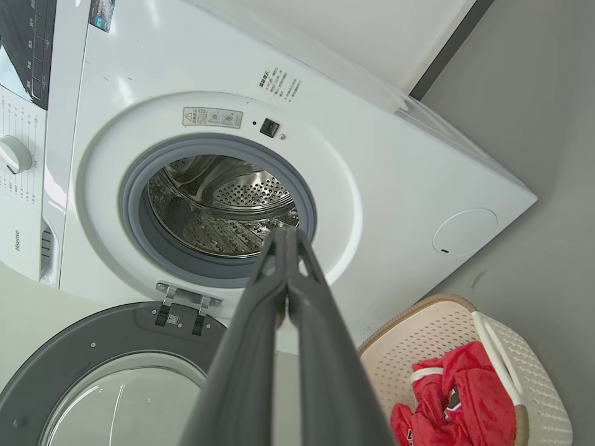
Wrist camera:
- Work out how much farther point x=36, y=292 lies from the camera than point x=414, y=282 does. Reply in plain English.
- Close to 45.1 cm.
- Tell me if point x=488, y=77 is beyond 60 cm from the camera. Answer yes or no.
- Yes.
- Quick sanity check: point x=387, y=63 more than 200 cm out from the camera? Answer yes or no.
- No.
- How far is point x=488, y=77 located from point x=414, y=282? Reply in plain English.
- The distance is about 55.0 cm.
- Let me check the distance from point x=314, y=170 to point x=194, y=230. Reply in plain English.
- It's about 52.9 cm.
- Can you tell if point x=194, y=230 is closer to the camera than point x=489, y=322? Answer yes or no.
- No.
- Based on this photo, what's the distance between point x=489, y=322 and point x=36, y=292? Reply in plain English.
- About 142.1 cm apart.
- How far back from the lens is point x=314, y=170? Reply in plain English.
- Roughly 48.2 cm from the viewpoint.
